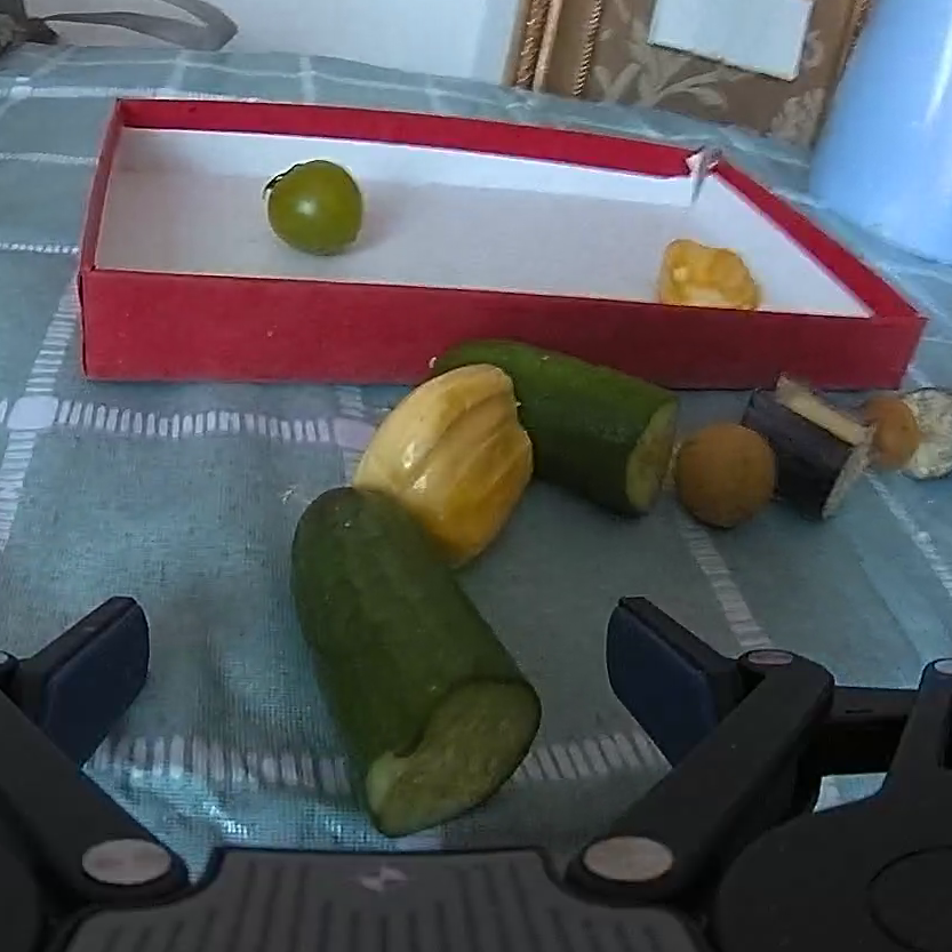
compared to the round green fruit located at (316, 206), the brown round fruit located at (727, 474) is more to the right in this shot.
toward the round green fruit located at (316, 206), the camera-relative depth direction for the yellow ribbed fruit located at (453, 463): farther
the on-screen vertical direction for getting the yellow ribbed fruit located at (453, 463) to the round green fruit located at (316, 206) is up
